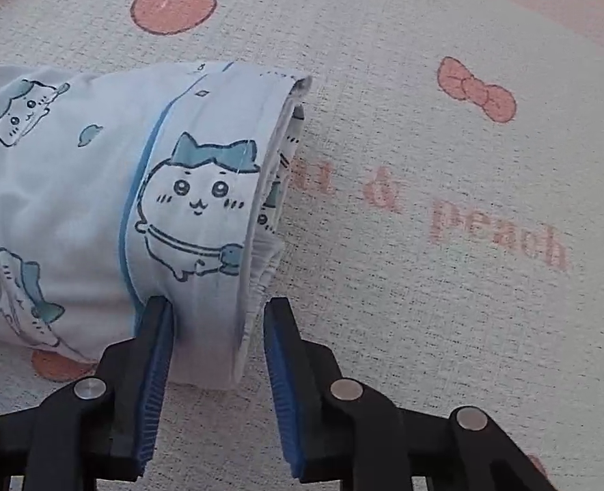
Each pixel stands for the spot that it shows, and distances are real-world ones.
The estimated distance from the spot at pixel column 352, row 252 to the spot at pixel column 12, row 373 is 15.4 cm.
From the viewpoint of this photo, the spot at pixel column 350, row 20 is 23.9 cm away.
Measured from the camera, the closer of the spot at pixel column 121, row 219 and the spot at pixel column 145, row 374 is the spot at pixel column 145, row 374.
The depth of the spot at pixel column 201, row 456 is 14.3 cm.
